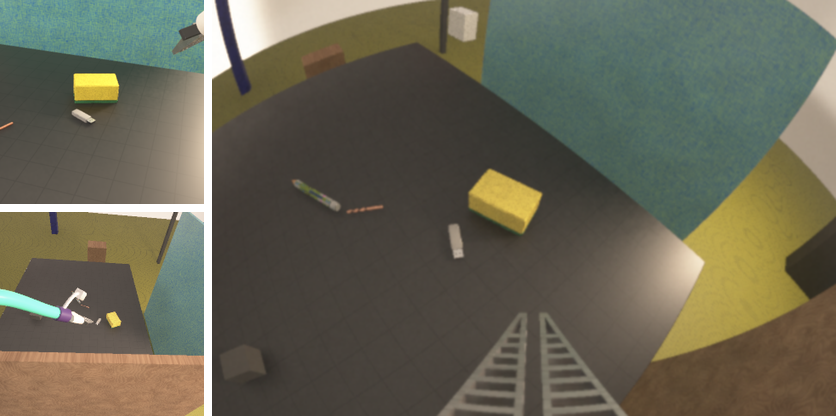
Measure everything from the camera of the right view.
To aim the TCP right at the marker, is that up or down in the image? up
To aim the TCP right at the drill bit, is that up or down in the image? up
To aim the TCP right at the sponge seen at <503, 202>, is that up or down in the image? up
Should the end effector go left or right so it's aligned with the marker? left
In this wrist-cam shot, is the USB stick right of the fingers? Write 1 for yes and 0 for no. 0
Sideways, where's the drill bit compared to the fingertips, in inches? 9.7 inches to the left
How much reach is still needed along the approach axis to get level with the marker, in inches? 7.5 inches
